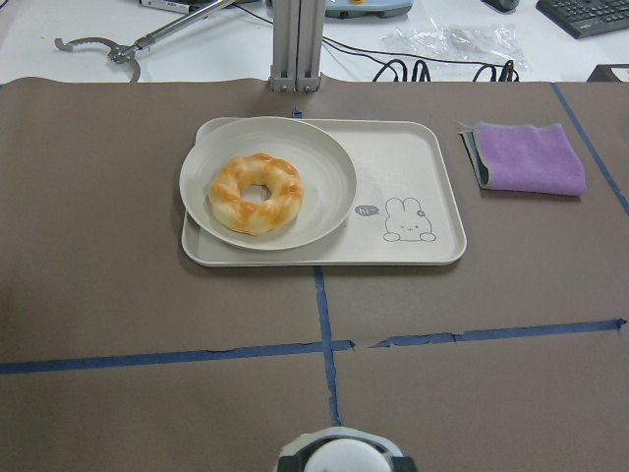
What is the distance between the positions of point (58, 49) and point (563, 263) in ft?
2.93

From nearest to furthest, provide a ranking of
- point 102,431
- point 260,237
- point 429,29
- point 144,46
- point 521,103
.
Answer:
point 102,431, point 260,237, point 521,103, point 144,46, point 429,29

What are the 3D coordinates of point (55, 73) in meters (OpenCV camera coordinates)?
(-0.451, -0.287, 0.792)

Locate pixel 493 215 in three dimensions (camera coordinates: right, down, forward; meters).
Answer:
(0.212, -0.027, 0.543)

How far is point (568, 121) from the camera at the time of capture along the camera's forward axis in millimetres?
655

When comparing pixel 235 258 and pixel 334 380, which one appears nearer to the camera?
pixel 334 380

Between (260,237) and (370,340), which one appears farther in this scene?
(260,237)

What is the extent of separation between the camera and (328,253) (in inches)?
19.30

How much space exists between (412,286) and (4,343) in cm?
39.1

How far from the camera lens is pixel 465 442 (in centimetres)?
39.3

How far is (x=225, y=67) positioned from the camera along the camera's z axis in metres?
0.84

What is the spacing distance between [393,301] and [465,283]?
83mm

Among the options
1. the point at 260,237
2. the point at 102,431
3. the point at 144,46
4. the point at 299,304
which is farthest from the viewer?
the point at 144,46

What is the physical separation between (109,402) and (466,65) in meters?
0.84

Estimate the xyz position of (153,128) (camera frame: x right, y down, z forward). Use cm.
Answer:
(-20.5, -14.0, 58.2)

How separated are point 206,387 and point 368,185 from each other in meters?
0.29

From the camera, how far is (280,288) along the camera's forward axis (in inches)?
18.28

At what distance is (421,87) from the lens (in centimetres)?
67.5

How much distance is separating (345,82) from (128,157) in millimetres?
321

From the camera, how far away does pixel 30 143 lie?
21.73 inches

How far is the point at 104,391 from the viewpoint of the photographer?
15.50 inches

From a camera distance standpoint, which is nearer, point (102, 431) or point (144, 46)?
point (102, 431)

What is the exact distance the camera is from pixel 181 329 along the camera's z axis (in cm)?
43.2
